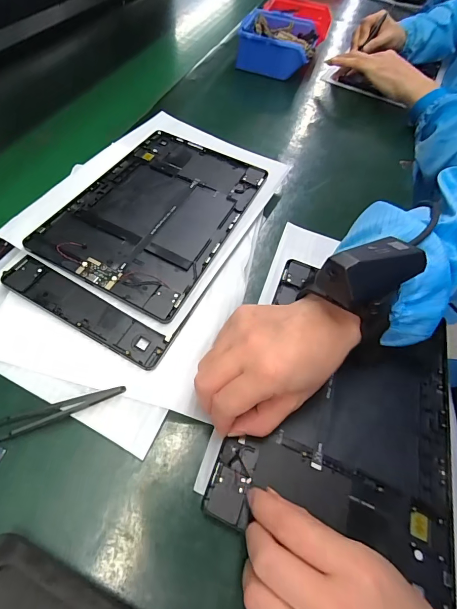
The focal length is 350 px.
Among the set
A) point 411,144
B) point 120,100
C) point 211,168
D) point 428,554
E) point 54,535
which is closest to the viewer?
point 54,535

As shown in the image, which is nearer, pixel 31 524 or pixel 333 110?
pixel 31 524

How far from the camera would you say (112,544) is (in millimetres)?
231

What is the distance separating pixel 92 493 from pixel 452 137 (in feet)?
1.950

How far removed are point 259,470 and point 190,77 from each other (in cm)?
61.9

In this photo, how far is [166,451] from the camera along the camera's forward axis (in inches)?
10.36

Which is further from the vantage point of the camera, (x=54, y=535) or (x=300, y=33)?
(x=300, y=33)

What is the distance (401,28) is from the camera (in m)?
0.613

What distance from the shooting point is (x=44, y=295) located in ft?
0.945

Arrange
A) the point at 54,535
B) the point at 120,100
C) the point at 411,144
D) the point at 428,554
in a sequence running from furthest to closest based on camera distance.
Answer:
the point at 120,100, the point at 411,144, the point at 428,554, the point at 54,535

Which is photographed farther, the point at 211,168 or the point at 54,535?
the point at 211,168

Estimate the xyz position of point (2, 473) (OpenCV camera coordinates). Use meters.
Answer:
(-0.155, 0.112, 0.235)

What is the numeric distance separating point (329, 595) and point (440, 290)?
0.209 metres

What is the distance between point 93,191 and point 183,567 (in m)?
0.336

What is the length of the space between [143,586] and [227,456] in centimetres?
8.9

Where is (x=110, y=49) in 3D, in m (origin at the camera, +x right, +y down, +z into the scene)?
(-0.290, -0.626, 0.754)

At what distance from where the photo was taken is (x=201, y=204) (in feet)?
1.250

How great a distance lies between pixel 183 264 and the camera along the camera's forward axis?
327 millimetres

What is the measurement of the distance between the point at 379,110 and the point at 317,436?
2.341ft

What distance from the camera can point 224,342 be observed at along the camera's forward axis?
0.263 m

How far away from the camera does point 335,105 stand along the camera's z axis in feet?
1.989

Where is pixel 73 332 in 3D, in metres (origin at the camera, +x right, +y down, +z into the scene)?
(-0.129, 0.021, 0.276)

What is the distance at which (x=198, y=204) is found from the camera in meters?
0.379
